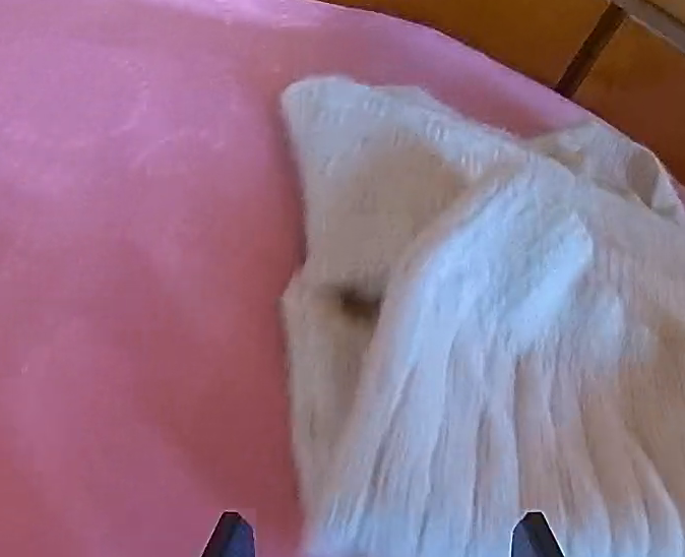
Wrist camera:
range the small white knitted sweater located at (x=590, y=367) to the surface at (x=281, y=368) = 13.2 cm
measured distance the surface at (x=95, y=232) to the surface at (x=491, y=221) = 17.4 cm
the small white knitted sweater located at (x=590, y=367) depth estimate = 25.1 cm
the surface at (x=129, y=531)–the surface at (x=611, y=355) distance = 21.3 cm
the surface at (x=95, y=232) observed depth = 23.2 cm
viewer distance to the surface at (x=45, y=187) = 24.0 cm
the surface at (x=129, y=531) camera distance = 15.7 cm
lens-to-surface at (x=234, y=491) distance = 17.8 cm
